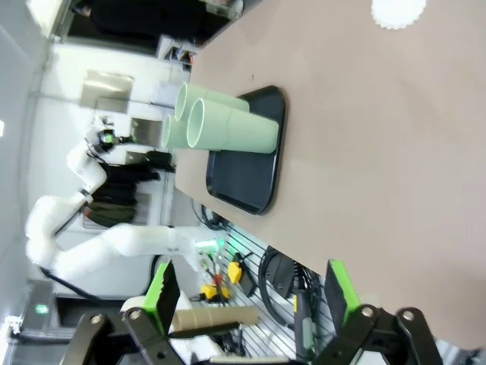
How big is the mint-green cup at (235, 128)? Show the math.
Physical span: about 16.7 cm
Opposite edges: (188, 122), (277, 134)
Span in the image = sqrt((277 - 188)^2 + (134 - 122)^2) = 90 px
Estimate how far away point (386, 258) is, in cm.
30.0
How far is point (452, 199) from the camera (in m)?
0.231
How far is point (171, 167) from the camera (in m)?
4.173
